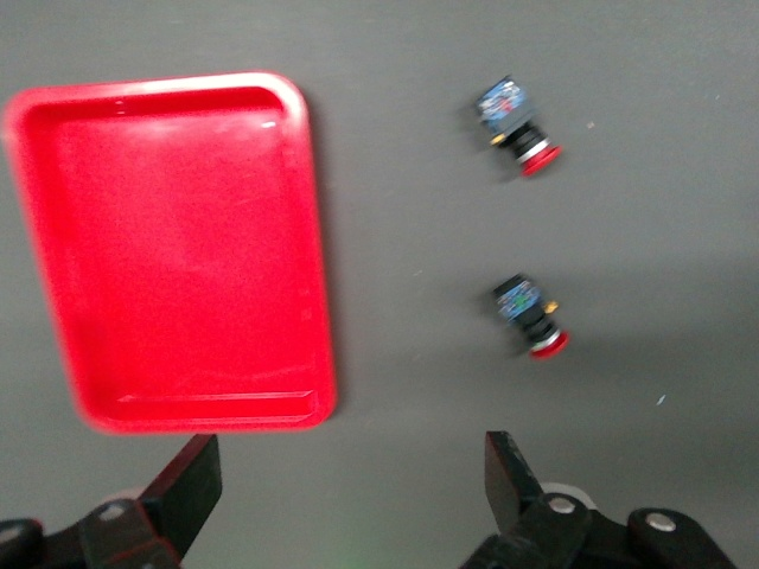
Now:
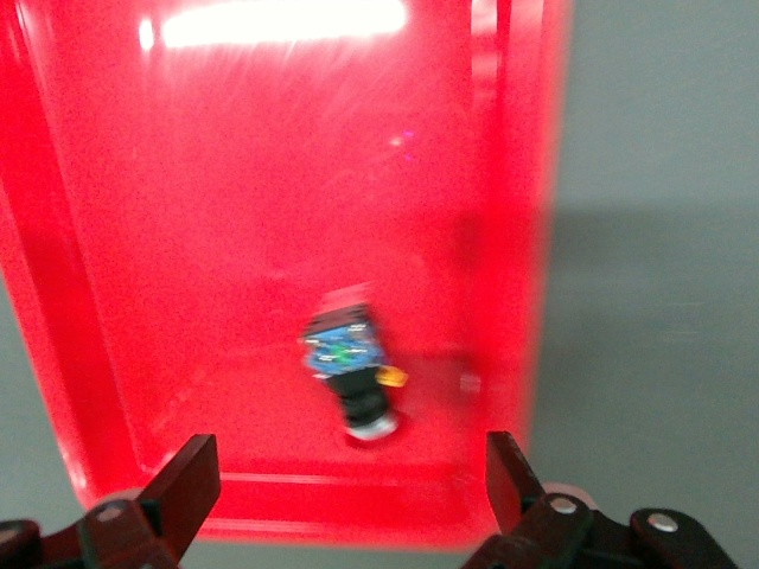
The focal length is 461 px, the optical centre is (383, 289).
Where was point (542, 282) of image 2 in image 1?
[333, 267]
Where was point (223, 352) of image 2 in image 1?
[164, 318]
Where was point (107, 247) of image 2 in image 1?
[97, 260]
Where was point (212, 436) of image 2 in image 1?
on the gripper
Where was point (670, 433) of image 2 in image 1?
[422, 354]
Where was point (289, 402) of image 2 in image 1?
[203, 347]
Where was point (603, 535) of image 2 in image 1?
on the gripper
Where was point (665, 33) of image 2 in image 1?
[368, 140]
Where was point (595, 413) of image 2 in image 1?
[377, 343]
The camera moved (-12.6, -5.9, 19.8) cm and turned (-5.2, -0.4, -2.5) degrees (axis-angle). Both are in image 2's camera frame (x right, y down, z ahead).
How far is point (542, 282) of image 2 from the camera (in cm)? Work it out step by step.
In image 1: (333, 267)
Lens distortion: small
Corrected for the turn = (333, 267) rotated by (5.2, 0.4, 2.5) degrees = (338, 223)
Parallax in x = 338 - 542 = -204 px
Pixels from centre = 338 - 383 = -45 px
Depth = (focal length × move right - pixels from centre × move ahead) / parallax = (461 × (-12.6) - (-45) × 19.8) / (-204) = (-5808.6 - (-891)) / (-204) = -4917.6 / (-204) = 24.1 cm
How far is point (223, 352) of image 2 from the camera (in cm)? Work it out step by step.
In image 1: (164, 318)
Lens distortion: small
Corrected for the turn = (164, 318) rotated by (5.2, 0.4, 2.5) degrees = (168, 267)
Parallax in y = 267 - 352 = -85 px
Pixels from centre = 267 - 289 = -22 px
Depth = (focal length × move down - pixels from centre × move ahead) / parallax = (461 × (-5.9) - (-22) × 19.8) / (-85) = (-2719.9 - (-435.6)) / (-85) = -2284.3 / (-85) = 26.9 cm
